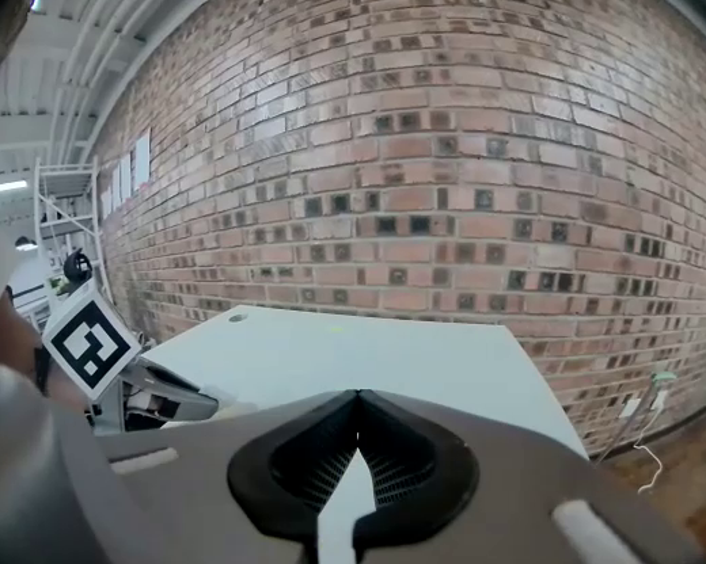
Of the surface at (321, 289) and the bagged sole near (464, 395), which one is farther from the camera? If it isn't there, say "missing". missing
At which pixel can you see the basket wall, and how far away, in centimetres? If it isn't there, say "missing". missing
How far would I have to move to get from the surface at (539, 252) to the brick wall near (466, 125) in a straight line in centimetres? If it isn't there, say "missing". 33.3 cm
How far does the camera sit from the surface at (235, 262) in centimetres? 63.9 cm
